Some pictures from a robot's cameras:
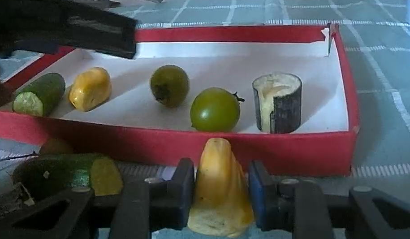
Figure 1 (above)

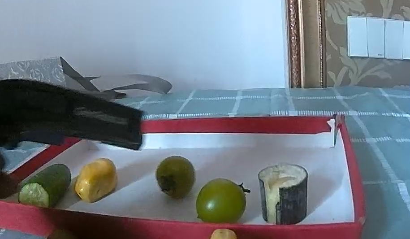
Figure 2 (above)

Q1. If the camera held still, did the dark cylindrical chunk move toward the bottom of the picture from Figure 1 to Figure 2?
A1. Yes

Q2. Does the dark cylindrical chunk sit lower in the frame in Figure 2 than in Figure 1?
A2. Yes

